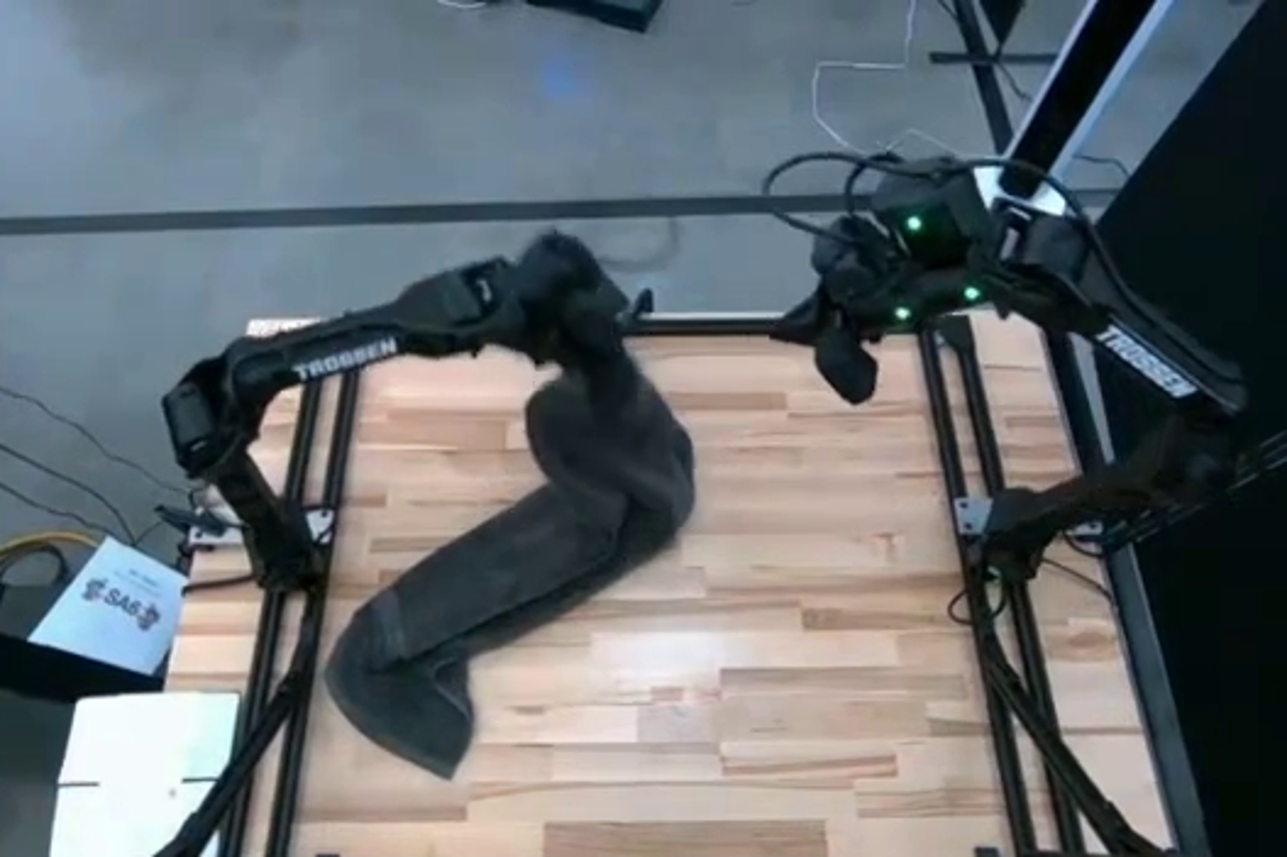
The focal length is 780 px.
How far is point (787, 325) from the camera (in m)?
0.737
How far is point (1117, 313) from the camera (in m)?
0.587
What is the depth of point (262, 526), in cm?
86.4
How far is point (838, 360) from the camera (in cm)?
64.2
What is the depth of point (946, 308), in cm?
64.9
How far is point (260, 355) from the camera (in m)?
0.664
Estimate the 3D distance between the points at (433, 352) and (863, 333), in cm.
39.3
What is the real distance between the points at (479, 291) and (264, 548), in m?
0.411
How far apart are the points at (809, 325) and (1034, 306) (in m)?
0.190
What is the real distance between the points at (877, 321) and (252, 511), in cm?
66.3
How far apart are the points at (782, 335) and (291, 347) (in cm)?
44.7
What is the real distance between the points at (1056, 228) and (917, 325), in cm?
13.1
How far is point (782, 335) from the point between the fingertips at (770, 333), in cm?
1.7
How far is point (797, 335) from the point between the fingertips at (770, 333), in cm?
3.3
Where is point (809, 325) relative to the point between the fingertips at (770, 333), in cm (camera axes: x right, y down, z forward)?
2.7, 0.0, -5.0
